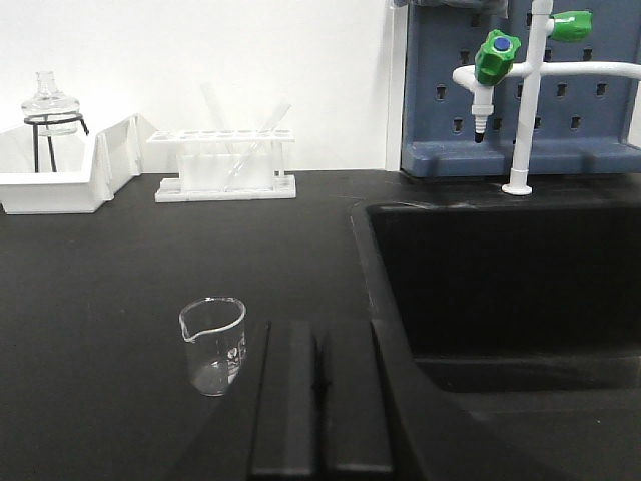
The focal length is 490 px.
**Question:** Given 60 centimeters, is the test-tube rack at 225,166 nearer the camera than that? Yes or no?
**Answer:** no

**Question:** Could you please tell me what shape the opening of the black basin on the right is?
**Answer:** The basin's opening is roughly rectangular.

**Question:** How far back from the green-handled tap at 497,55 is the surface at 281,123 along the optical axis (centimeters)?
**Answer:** 36.9 centimeters

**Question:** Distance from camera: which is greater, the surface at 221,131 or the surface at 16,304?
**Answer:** the surface at 221,131

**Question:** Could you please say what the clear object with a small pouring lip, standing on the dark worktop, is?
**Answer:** It is a glass beaker.

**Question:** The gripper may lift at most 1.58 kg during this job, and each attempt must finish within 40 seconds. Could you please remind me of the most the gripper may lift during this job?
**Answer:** The gripper may lift at most 1.58 kg.

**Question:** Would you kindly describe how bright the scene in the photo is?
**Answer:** Brightly and evenly lit.

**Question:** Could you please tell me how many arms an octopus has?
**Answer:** An octopus has eight arms.

